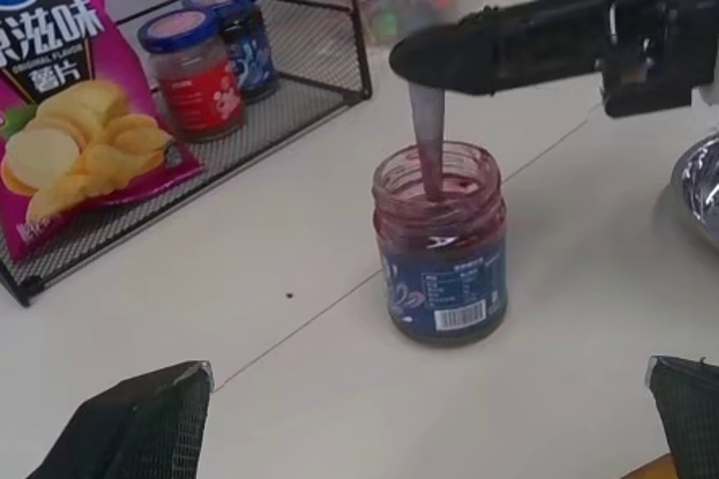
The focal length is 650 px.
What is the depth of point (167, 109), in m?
0.501
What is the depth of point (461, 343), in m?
0.306
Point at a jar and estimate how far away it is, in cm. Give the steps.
Location: (442, 241)
Edge pixels: (379, 244), (504, 242)
Span in pixels = √((504 - 379)² + (244 - 242)²) = 125 px
Real span ≈ 5.4 cm
Distance from the camera = focal length · real span / span in pixels = 650 · 5.4 / 125 = 28.1 cm
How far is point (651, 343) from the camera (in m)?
0.293
